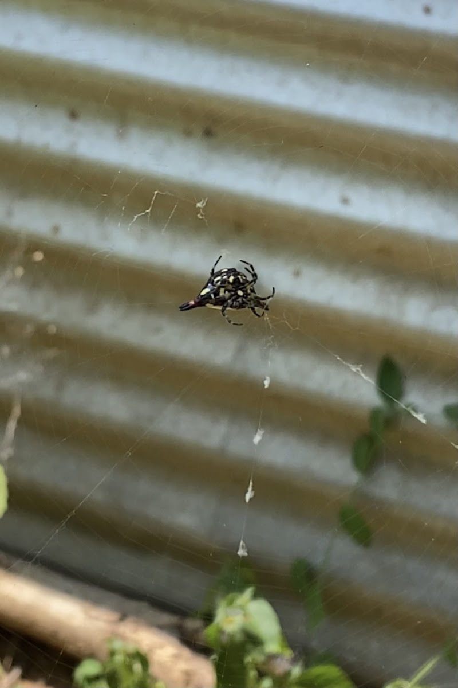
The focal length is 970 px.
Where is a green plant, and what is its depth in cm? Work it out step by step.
Pixel: (364, 469)
Edges: (308, 628), (399, 366)
Apparent size = √((399 − 308)² + (628 − 366)²) = 277 px
True size ≈ 19.4 cm
Depth = focal length × true size / apparent size = 970 × 19.4 / 277 = 67.9 cm
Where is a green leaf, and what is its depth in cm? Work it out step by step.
Pixel: (308, 591)
Edges: (299, 558), (319, 625)
Apparent size = √((319 − 299)² + (625 − 558)²) = 70 px
True size ≈ 5.0 cm
Depth = focal length × true size / apparent size = 970 × 5.0 / 70 = 69.3 cm
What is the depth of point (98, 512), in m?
0.724
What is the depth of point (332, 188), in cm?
64.4
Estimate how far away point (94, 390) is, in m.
0.705
